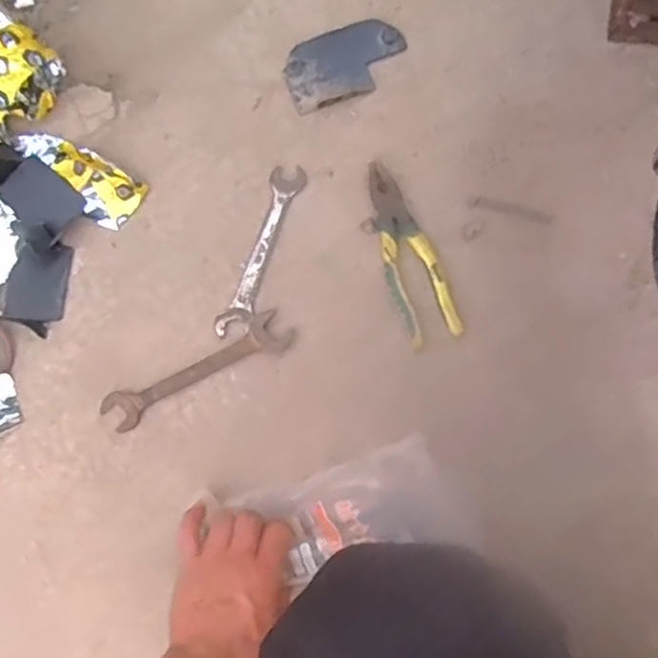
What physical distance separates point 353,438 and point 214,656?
0.25m

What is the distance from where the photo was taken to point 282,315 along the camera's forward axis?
68.5 cm

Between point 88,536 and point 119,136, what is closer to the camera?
point 88,536

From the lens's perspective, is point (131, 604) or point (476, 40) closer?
point (131, 604)

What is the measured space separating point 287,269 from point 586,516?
381 mm

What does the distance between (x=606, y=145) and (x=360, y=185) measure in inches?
10.32

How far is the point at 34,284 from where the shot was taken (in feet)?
2.26

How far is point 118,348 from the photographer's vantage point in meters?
0.69

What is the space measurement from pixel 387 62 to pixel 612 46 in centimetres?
24.2

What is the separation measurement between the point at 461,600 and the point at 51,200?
0.56 metres

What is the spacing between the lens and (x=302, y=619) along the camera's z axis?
1.153 feet

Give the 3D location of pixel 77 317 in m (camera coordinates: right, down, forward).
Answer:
(-0.258, -0.012, 0.689)

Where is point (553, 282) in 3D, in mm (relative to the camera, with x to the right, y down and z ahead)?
(231, -48, 690)

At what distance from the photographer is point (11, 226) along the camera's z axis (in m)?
0.69

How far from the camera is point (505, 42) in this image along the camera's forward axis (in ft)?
2.42

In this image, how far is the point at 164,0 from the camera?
75.3cm

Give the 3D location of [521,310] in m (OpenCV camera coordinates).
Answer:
(0.198, -0.019, 0.690)

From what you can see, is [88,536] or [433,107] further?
[433,107]

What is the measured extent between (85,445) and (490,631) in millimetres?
441

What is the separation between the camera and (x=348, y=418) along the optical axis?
2.237 feet

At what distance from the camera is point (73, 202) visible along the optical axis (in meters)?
0.70
